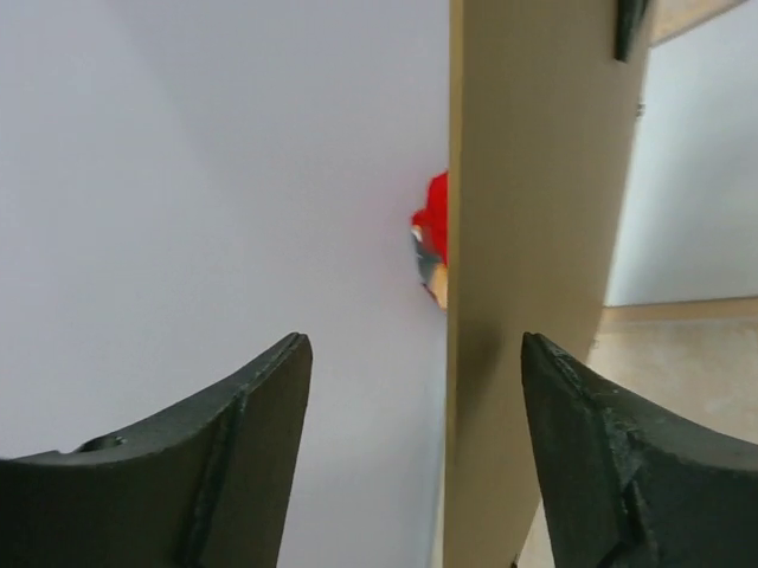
State the distance between the gripper fingertips and the brown backing board at (543, 89). [millimeters]
Answer: 86 mm
